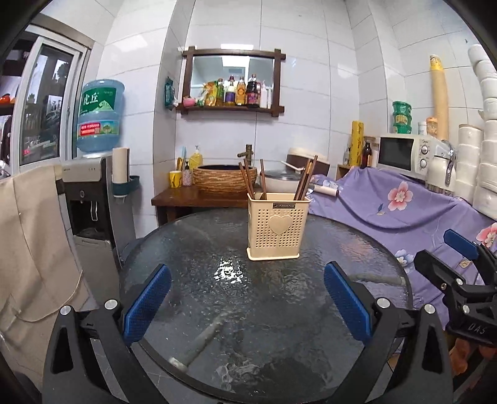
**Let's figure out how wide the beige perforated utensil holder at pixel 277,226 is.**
136 millimetres

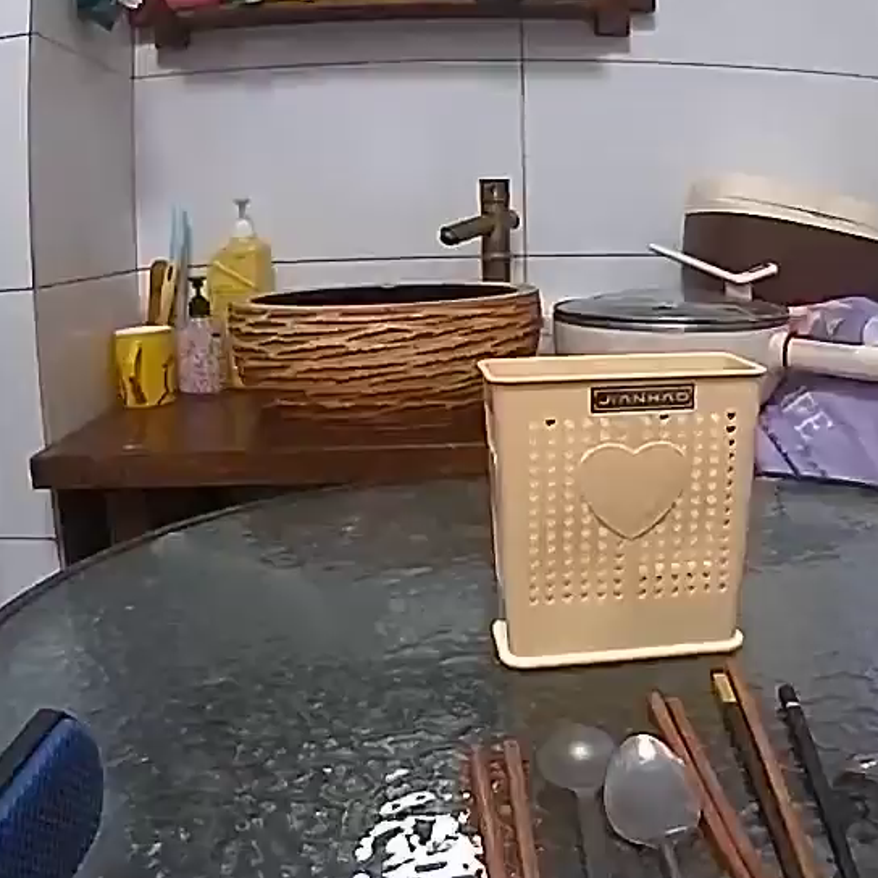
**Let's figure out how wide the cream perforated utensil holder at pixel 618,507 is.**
134 millimetres

